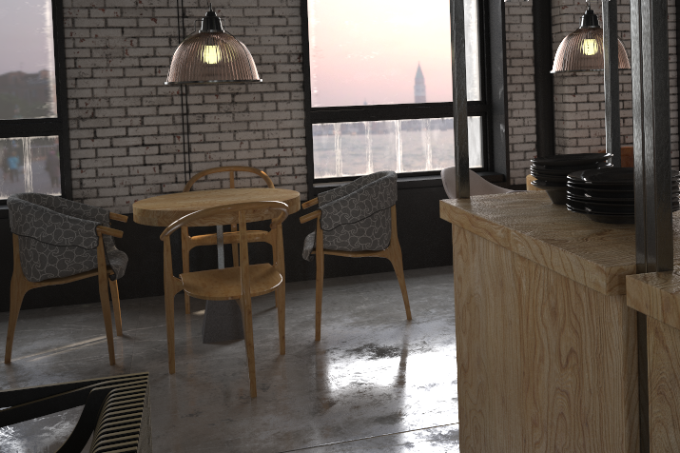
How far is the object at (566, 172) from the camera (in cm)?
265.1
